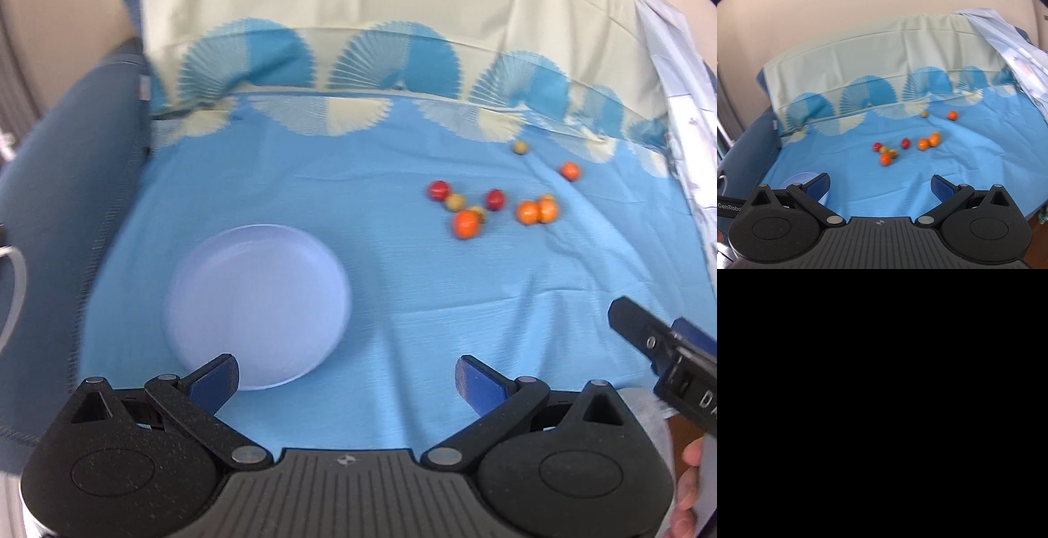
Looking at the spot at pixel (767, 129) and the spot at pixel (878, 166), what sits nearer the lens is the spot at pixel (878, 166).
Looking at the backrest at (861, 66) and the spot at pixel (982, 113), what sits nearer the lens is the spot at pixel (982, 113).
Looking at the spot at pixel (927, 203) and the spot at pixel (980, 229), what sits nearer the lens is the spot at pixel (980, 229).
